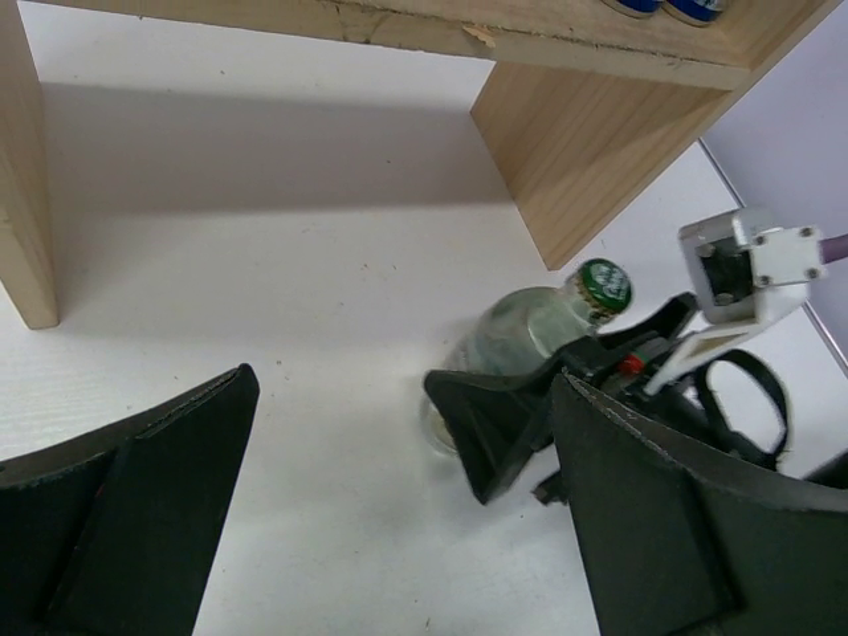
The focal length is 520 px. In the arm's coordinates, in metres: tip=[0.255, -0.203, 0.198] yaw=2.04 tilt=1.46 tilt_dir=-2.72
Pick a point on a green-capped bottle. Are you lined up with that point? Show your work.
Green-capped bottle: pixel (534, 321)
Spot straight below the gripper: (286, 512)
Gap right in the image ≈ 0.077 m
Gap up in the image ≈ 0.063 m
Image right, in the arm's axes = (cos(yaw), sin(yaw)) = (cos(2.04), sin(2.04)) = (-0.452, 0.892)
Image up, in the arm's axes = (-sin(yaw), cos(yaw)) = (-0.892, -0.452)
Move = gap right × image right + gap up × image up = 0.077 × (-0.452, 0.892) + 0.063 × (-0.892, -0.452) = (-0.091, 0.040) m
Goal = tip + move = (0.255, -0.203) + (-0.091, 0.040) = (0.164, -0.163) m
Distance to move = √((-0.091)² + 0.040²) = 0.099 m
Lined up (within 0.02 m)? 0.099 ≥ 0.02, so no
